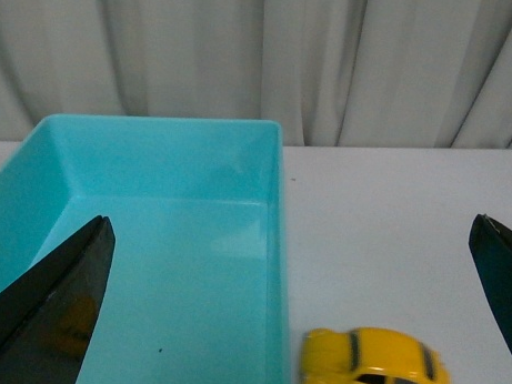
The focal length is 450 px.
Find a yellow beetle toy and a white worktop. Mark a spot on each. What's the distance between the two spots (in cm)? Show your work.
Yellow beetle toy: at (371, 359), depth ≈ 29.7 cm
White worktop: at (412, 220), depth ≈ 48.1 cm
Gap across the image ≈ 11.1 cm
Depth gap = 48.1 - 29.7 = 18.4 cm
Straight-line distance = √(gap across the image² + depth gap²) = √(11.1² + 18.4²) = 21.5 cm
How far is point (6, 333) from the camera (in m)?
0.064
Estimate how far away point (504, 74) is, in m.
0.526
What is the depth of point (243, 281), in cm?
40.2
